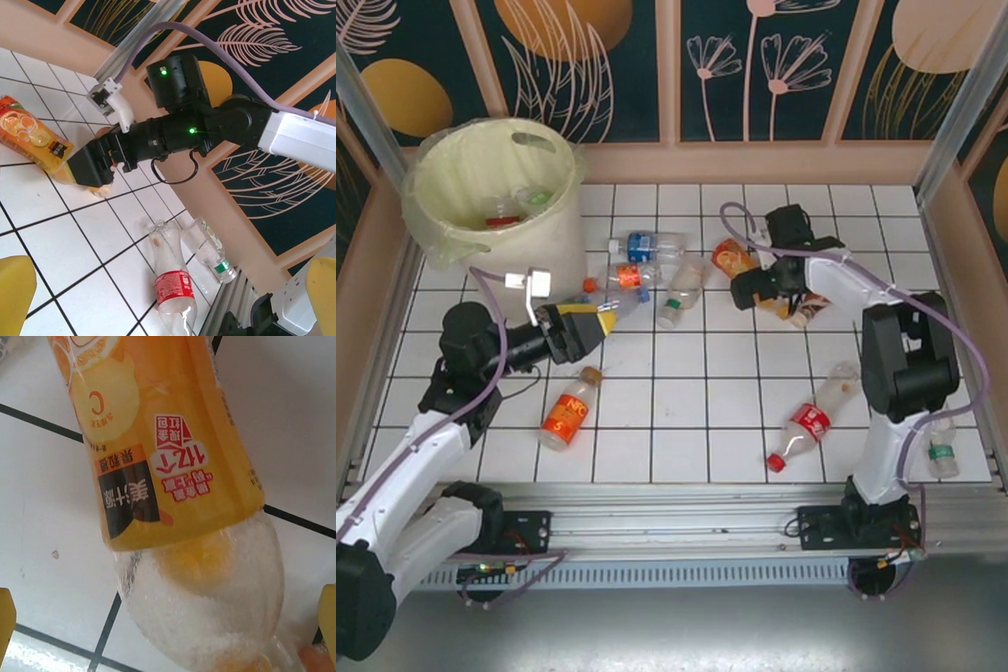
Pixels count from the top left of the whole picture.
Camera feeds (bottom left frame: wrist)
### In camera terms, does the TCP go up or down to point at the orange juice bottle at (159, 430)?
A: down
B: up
B

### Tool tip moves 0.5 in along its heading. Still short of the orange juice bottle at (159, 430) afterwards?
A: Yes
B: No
A

